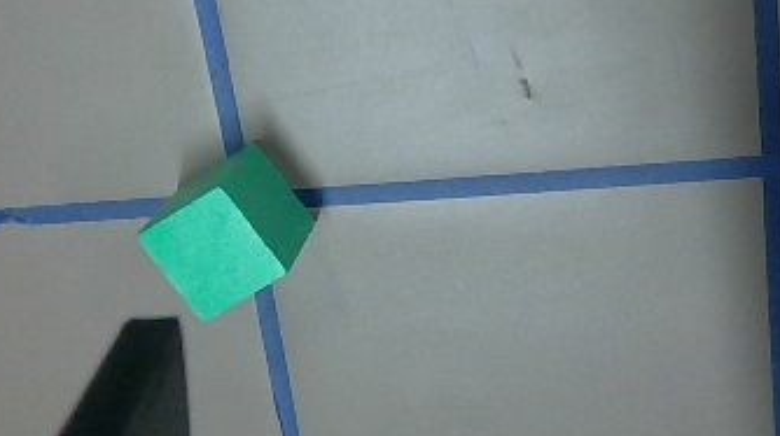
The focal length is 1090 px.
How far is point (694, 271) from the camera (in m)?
0.489
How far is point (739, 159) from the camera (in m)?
0.470
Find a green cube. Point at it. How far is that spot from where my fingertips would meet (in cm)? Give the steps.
Where the fingertips would meet: at (511, 332), depth ≈ 15.9 cm
Green cube: at (232, 231), depth ≈ 45.8 cm
Ahead = object depth - fingertip depth = 45.8 - 15.9 = 29.9 cm
Right of the fingertips ≈ -9.6 cm
Down from the fingertips ≈ 3.1 cm
Total distance = sqrt(ahead^2 + right^2 + down^2) = sqrt(29.9^2 + (-9.6)^2 + 3.1^2) = 31.6 cm
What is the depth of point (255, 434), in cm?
55.4
